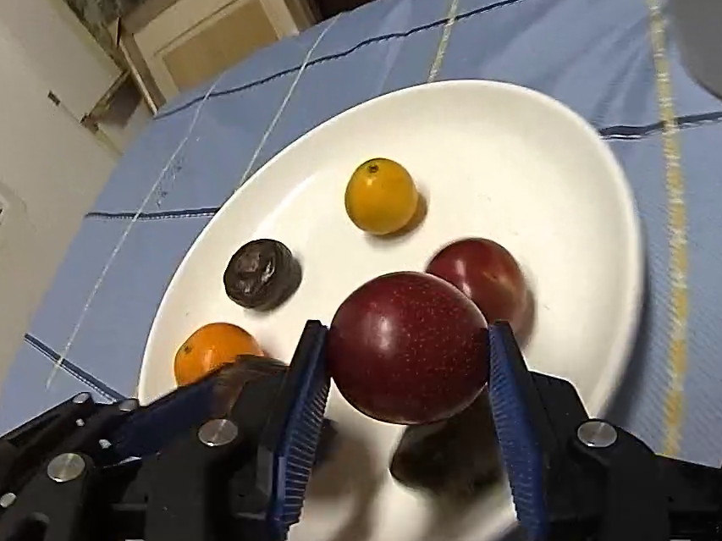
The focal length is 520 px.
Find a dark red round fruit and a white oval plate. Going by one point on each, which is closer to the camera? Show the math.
Dark red round fruit: at (408, 339), depth ≈ 10.8 cm
White oval plate: at (502, 163), depth ≈ 25.0 cm
Compare the depths: 10.8 < 25.0
Answer: dark red round fruit
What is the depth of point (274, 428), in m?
0.078
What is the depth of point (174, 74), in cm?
128.9
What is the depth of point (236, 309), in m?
0.287
